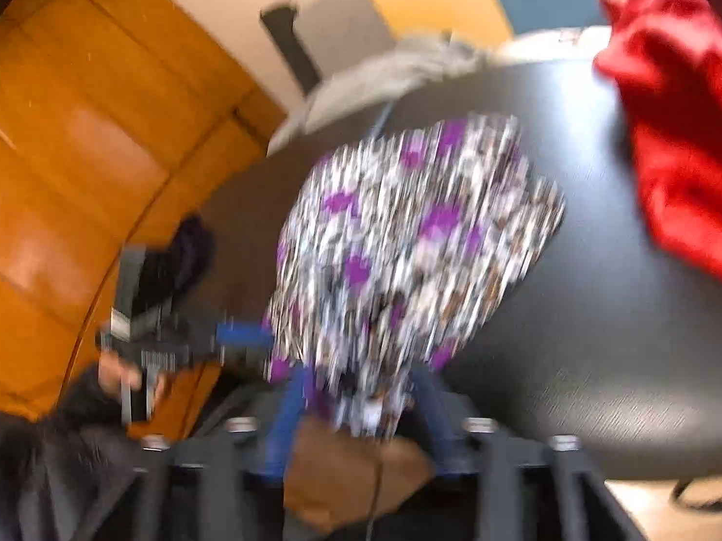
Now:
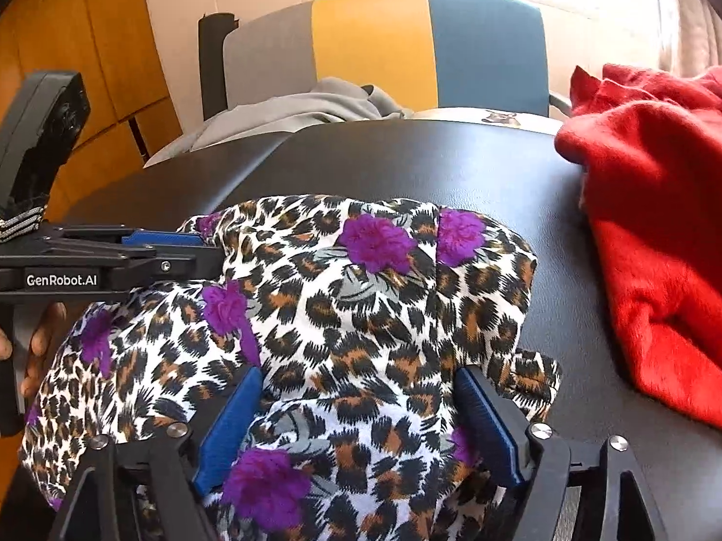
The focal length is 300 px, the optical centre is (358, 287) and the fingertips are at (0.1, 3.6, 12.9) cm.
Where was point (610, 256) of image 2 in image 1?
[638, 153]
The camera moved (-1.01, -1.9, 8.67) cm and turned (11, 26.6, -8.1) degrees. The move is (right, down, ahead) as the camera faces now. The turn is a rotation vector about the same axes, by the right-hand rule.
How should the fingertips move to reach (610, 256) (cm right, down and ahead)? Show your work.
Same point in image 1: (638, 153)
Lens distortion: too large to triangulate
Depth ~ 13.0 cm
Right of the camera ~ 14.9 cm
Down from the camera ~ -1.8 cm
Offset = (right, down, depth) - fingertips = (14.9, -1.8, 13.0) - (0.1, 3.6, 12.9) = (14.8, -5.4, 0.1) cm
Between the fingers? no
